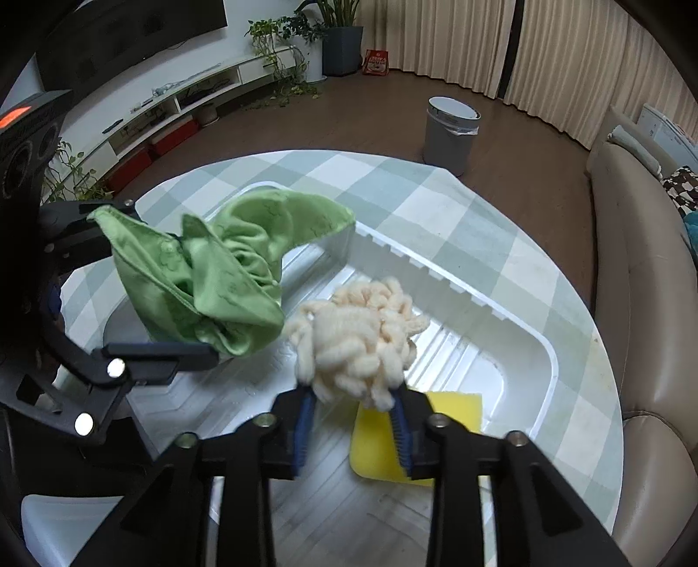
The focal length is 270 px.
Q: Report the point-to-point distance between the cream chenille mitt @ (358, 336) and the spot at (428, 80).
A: Looks like 269.8 centimeters.
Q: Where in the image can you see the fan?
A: I can't spot any fan.
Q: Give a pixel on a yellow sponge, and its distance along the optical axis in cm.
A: (380, 441), 11.6 centimeters
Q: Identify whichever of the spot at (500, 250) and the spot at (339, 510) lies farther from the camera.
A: The spot at (500, 250) is farther.
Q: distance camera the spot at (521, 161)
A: It's roughly 105.4 centimeters from the lens.
